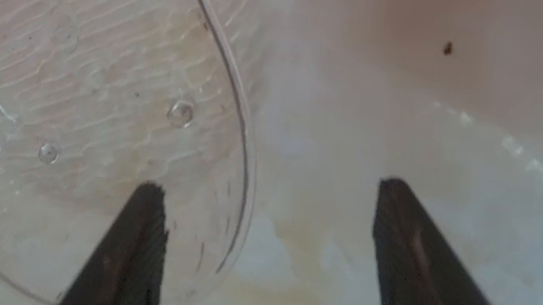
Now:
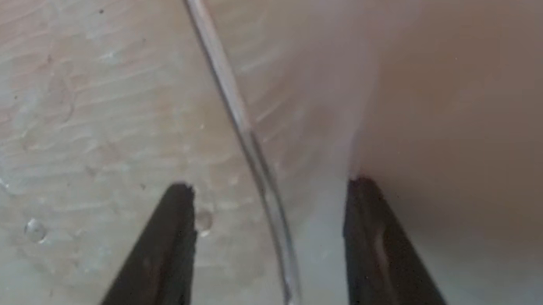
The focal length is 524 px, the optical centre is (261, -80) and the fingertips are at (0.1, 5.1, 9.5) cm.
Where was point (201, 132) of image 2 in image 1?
[182, 43]
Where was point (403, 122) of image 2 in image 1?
[326, 11]
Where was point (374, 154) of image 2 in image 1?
[307, 37]
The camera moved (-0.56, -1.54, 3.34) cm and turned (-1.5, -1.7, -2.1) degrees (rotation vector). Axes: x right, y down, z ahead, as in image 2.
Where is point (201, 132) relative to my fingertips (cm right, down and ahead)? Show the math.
Same point in image 1: (182, 43)
Lens distortion: small
With the camera's turn undone = (182, 43) rotated by (1.5, 1.7, 2.1) degrees = (194, 25)
Shift in y = 25 - 132 = -107 px
Pixels from centre = 25 - (-80) = 105 px
Depth = (focal length · move down - pixels from centre · move ahead) / shift = (524 · (-1.54) - 105 · 3.34) / (-107) = (-806.96 - 350.7) / (-107) = -1157.66 / (-107) = 10.8 cm
Right of the camera ≈ -1.2 cm
Down from the camera ≈ 4.1 cm
Offset = (right, down, depth) - fingertips = (-1.2, 4.1, 10.8) - (0.1, 5.1, 9.5) = (-1.3, -1.0, 1.3) cm
Between the fingers? no
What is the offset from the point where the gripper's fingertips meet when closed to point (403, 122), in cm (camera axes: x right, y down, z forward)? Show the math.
Same point in image 1: (326, 11)
Lens distortion: small
With the camera's turn undone = (326, 11) rotated by (1.5, 1.7, 2.1) degrees = (338, 0)
Shift in y = 0 - 122 = -122 px
Pixels from centre = 0 - (-80) = 80 px
Depth = (focal length · move down - pixels from centre · move ahead) / shift = (524 · (-1.54) - 80 · 3.34) / (-122) = (-806.96 - 267.2) / (-122) = -1074.16 / (-122) = 8.8 cm
Right of the camera ≈ 2.4 cm
Down from the camera ≈ 3.2 cm
Offset = (right, down, depth) - fingertips = (2.4, 3.2, 8.8) - (0.1, 5.1, 9.5) = (2.3, -1.9, -0.7) cm
Between the fingers? no
